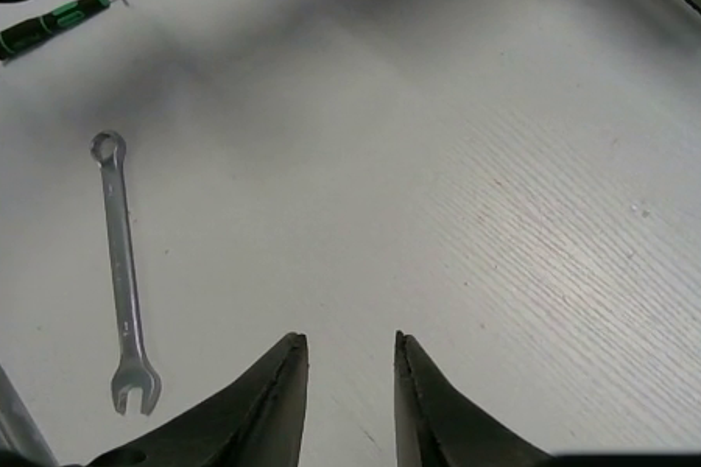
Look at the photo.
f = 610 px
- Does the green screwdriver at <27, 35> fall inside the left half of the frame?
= yes
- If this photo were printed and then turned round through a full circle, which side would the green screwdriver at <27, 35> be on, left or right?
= left
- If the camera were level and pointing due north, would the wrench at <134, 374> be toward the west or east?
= west
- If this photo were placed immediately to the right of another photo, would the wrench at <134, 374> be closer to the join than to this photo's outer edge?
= yes
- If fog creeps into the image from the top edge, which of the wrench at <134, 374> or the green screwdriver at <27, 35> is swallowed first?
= the green screwdriver
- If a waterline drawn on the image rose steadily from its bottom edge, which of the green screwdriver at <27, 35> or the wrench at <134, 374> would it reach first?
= the wrench
